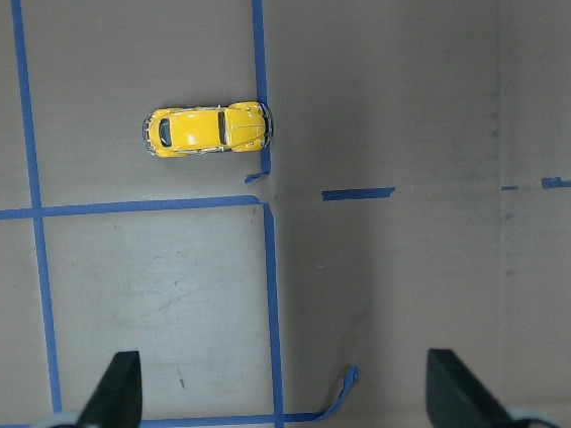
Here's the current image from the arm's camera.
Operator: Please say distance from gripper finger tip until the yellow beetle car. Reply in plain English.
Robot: The yellow beetle car is located 310 mm from the end effector's fingertips.
